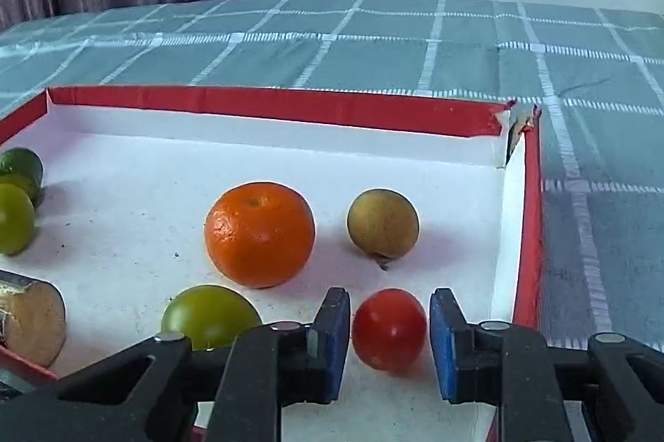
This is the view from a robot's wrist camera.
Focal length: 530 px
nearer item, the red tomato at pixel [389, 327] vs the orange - The red tomato.
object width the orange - 4.4 cm.
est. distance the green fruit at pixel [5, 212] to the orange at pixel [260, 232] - 13.9 cm.
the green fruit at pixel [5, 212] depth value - 20.8 cm.
